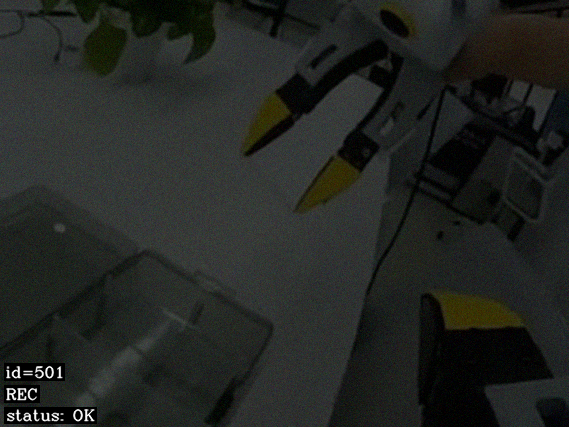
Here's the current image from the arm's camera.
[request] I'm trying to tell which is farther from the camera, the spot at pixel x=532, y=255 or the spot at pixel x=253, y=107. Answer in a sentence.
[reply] Between the spot at pixel x=532, y=255 and the spot at pixel x=253, y=107, the more distant from the lens is the spot at pixel x=532, y=255.
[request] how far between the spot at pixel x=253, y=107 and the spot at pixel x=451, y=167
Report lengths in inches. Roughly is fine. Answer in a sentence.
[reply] Between the spot at pixel x=253, y=107 and the spot at pixel x=451, y=167, the distance is 97 in.
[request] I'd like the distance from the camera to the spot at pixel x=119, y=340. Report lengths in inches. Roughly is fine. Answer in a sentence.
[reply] The spot at pixel x=119, y=340 has a depth from the camera of 11 in.
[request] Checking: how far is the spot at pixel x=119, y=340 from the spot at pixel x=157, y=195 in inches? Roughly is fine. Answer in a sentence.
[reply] The spot at pixel x=119, y=340 and the spot at pixel x=157, y=195 sit about 8 in from each other.
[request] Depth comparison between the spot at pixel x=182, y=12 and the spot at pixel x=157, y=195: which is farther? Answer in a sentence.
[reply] Seen from the camera, of the spot at pixel x=182, y=12 and the spot at pixel x=157, y=195 the further one is the spot at pixel x=182, y=12.
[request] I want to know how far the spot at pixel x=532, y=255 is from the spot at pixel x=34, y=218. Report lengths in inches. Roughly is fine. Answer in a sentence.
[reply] The distance from the spot at pixel x=532, y=255 to the spot at pixel x=34, y=218 is 110 in.
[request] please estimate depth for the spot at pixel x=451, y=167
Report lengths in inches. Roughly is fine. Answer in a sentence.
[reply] The camera is separated from the spot at pixel x=451, y=167 by 115 in.
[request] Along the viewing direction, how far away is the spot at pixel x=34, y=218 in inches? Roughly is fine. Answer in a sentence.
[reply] From the viewpoint of this photo, the spot at pixel x=34, y=218 is 12 in away.
